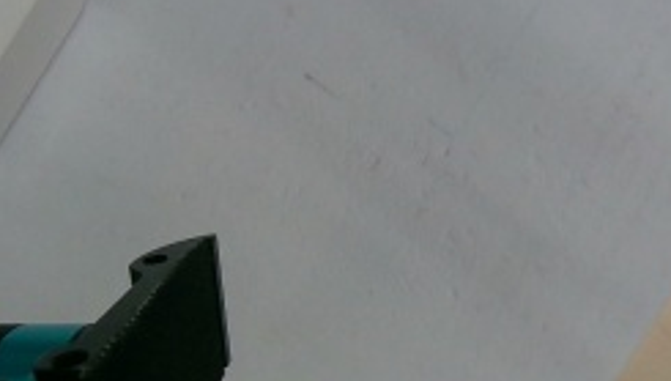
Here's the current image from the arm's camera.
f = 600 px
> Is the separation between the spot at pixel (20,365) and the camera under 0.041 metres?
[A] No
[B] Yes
A
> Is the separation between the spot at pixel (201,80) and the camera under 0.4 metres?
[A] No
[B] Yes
B
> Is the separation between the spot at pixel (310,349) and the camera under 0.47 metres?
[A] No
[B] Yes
B
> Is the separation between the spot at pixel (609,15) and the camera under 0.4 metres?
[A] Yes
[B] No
A
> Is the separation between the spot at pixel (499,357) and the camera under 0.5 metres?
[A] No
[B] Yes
B
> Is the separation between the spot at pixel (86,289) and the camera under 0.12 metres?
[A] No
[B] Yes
A
